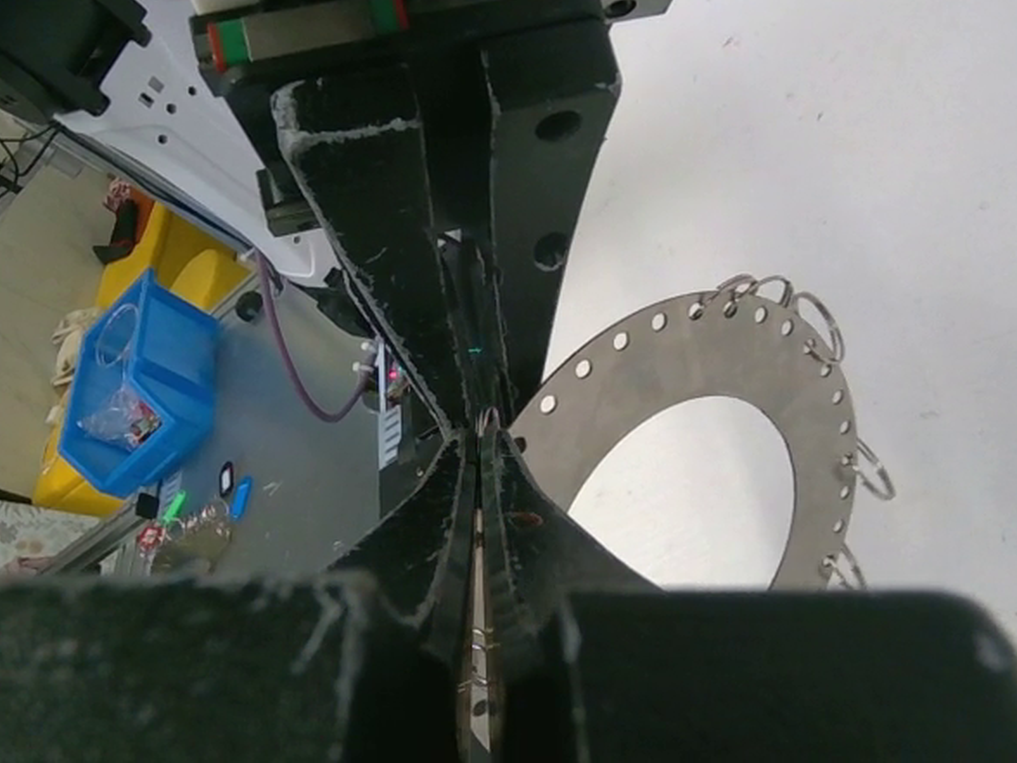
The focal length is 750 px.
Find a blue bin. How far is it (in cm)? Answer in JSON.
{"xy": [147, 352], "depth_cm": 86.2}
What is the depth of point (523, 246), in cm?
14.8
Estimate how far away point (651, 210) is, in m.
0.558
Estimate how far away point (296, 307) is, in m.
0.880
